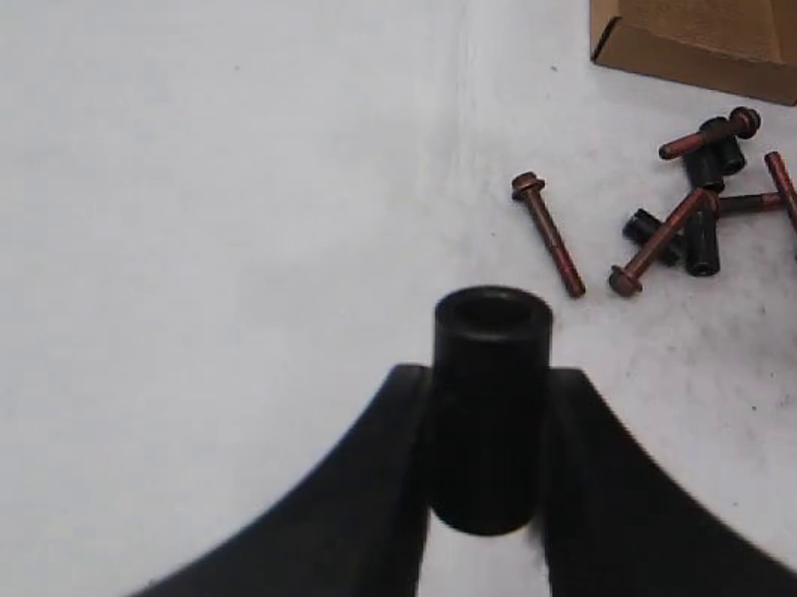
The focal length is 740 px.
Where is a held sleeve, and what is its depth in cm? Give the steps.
Position in the image: (494, 342)
Edge pixels: (480, 534), (495, 287)
Apparent size = sqrt((495 - 480)^2 + (534 - 287)^2) = 247 px
Real size: about 3.7 cm
Depth = focal length * real size / apparent size = 740 * 3.7 / 247 = 11.1 cm
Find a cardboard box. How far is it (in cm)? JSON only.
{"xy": [706, 59], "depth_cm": 46.8}
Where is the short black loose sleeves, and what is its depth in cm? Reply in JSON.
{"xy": [704, 240], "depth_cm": 41.3}
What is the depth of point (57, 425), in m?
0.306
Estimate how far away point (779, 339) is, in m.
0.412
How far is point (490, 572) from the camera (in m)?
0.317
